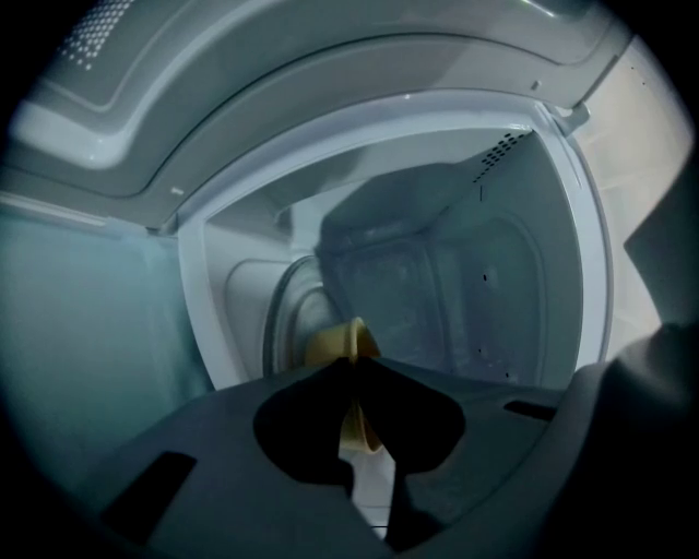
In camera coordinates, the yellow food container located at [335, 345] has a depth of 11.6 cm.
In camera coordinates, the spot at [357, 305] has a depth of 31.9 cm.
In camera coordinates, the spot at [287, 239] has a depth of 14.4 cm.
In camera coordinates, the spot at [425, 146] has a depth of 5.7 cm.
In camera coordinates, the spot at [240, 364] has a depth of 7.4 cm.
In camera coordinates, the spot at [271, 269] has a depth of 11.8 cm.
The spot at [243, 320] lies at roughly 8.4 cm from the camera.
The camera sees the spot at [421, 229] at a depth of 26.9 cm.
